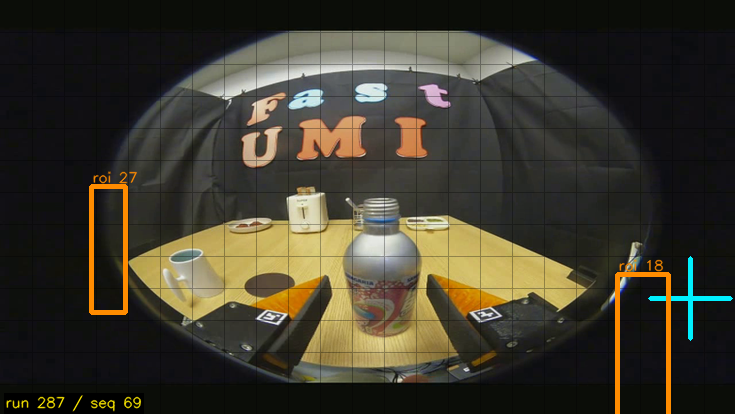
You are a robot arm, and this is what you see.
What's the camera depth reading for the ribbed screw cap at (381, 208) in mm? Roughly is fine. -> I'd say 149 mm.
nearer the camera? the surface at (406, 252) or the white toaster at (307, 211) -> Going with the surface at (406, 252).
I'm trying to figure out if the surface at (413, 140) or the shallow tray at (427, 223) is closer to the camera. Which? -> I'd say the shallow tray at (427, 223).
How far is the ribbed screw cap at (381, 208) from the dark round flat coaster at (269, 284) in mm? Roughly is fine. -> Estimated: 298 mm.
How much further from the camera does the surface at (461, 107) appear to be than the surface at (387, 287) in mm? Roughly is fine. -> It's 741 mm farther away.
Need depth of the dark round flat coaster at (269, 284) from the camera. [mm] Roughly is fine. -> It's 287 mm away.
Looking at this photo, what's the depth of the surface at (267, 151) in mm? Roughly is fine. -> Depth: 966 mm.
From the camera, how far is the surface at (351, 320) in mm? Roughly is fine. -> Looks like 207 mm.
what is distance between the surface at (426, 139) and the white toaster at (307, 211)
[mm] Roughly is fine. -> It comes to 750 mm.
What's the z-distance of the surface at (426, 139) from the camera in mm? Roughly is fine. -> It's about 922 mm away.
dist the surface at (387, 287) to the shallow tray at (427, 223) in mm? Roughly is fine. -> Around 607 mm, point to point.
